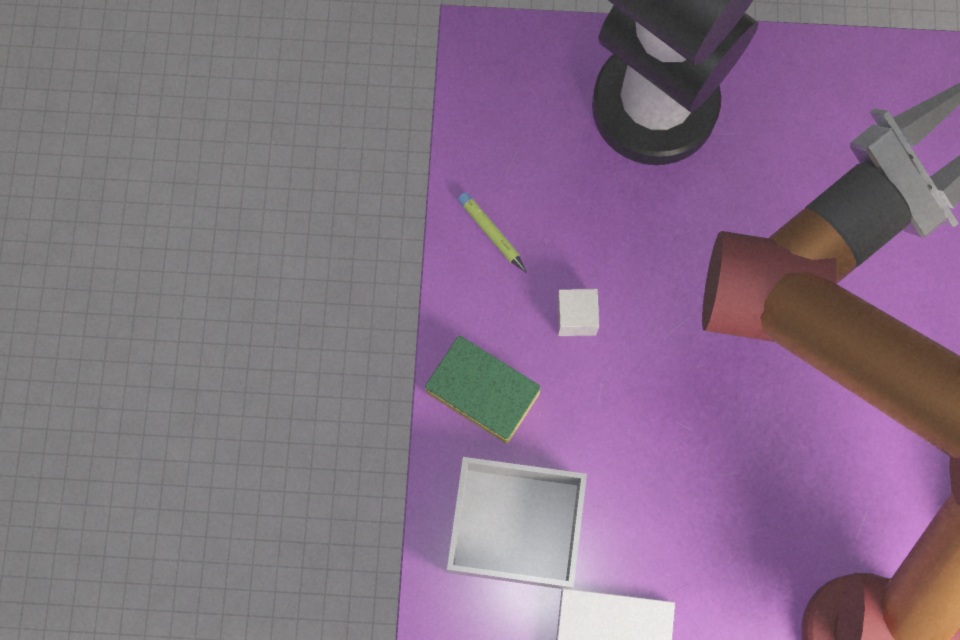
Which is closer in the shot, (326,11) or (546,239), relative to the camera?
(546,239)

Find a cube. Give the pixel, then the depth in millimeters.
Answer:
(577, 312), 1379 millimeters

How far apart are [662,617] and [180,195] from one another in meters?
1.367

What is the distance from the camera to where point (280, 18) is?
244.6 cm

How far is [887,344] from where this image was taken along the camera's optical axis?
1.024m

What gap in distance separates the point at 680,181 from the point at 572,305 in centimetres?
20.0

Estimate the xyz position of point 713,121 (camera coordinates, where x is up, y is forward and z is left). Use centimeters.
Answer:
(21.5, 143.7, -25.3)

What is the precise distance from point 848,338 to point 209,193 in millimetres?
1546

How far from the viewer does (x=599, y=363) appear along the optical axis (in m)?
1.407

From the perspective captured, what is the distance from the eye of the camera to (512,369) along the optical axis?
1371 millimetres

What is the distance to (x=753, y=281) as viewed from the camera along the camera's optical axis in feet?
3.633

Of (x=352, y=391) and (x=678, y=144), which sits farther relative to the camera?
(x=352, y=391)

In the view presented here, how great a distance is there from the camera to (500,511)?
1366 mm

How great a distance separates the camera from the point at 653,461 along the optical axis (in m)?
1.381

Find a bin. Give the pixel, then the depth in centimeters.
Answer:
(517, 523), 136.3 centimeters

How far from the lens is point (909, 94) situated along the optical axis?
1.481 m

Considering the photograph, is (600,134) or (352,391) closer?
(600,134)

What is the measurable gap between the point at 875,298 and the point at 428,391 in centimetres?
49.0

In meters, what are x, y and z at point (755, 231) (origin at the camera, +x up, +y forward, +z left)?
(0.096, 1.442, -0.300)
